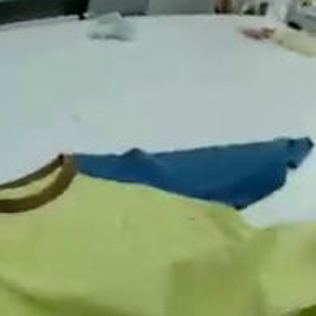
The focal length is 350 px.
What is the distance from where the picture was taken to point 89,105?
1.943ft

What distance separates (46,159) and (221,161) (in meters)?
0.25

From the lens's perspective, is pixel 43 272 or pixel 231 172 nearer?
pixel 43 272

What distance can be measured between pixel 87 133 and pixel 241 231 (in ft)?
0.89

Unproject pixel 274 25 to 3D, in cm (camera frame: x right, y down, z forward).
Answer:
(57.3, -70.6, 166.3)

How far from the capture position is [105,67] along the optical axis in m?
0.75

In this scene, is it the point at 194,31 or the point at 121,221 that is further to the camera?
the point at 194,31

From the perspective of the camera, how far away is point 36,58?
0.76m

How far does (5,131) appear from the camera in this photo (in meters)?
0.49

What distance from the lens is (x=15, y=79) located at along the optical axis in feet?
2.15

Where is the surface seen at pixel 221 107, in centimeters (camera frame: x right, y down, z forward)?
(12.1, -9.7, 65.6)

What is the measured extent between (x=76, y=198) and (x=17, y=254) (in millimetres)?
101

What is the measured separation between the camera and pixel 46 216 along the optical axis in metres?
0.36

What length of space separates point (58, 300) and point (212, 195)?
22.8cm

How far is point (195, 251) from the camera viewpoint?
0.34 meters

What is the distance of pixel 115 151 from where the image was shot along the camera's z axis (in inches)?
19.01

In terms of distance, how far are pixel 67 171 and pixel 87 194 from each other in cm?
5.1

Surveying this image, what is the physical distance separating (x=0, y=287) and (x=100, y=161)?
0.727 feet

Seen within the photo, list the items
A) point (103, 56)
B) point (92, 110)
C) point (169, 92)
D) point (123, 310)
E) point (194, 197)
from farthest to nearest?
point (103, 56) > point (169, 92) > point (92, 110) > point (194, 197) > point (123, 310)

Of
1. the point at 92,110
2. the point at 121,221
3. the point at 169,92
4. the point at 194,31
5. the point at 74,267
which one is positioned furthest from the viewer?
the point at 194,31

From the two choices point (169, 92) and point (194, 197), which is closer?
point (194, 197)

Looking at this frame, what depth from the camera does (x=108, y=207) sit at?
383 mm

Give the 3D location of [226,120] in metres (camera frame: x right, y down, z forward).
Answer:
(0.122, -0.067, 0.611)
